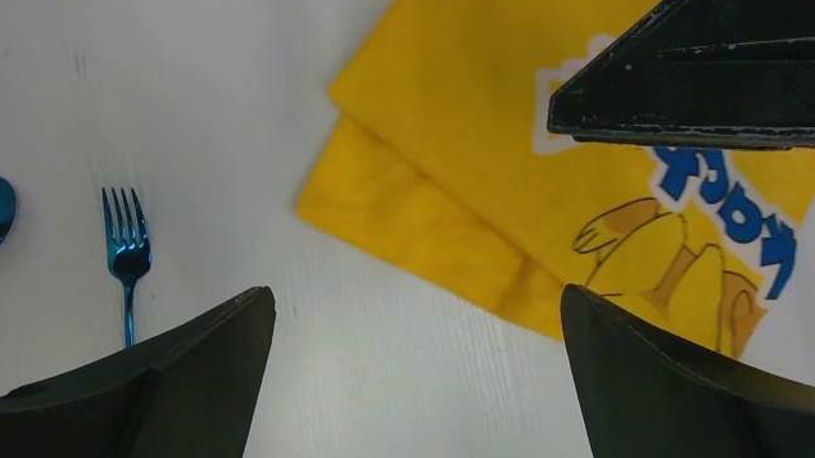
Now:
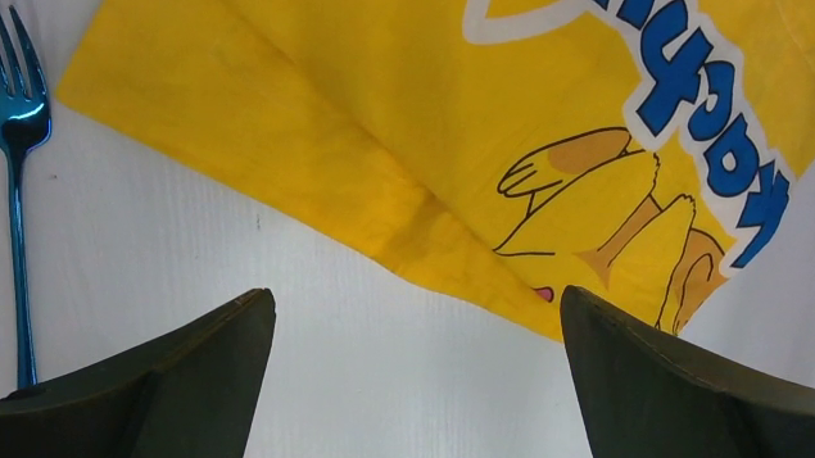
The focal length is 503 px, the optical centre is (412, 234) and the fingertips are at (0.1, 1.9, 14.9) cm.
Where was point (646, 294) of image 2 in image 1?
[701, 326]
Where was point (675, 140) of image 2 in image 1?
[692, 204]
